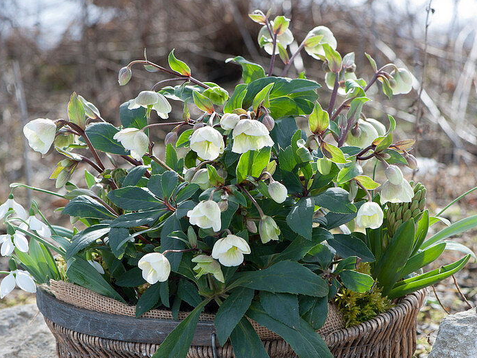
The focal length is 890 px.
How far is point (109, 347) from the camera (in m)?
0.935
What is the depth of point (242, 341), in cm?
89.1
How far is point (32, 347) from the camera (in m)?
1.214
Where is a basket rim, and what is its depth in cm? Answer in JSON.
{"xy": [166, 327], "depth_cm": 91.0}
